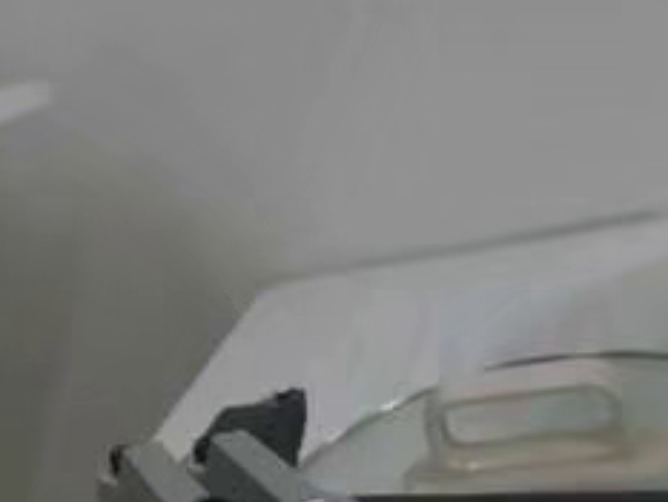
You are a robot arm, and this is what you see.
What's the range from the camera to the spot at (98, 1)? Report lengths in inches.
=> 30.6in
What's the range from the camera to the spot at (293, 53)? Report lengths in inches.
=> 29.6in
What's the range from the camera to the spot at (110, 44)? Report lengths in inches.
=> 31.0in
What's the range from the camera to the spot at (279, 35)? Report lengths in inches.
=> 29.5in
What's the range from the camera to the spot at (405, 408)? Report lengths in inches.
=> 21.0in
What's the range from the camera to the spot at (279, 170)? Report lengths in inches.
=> 31.0in
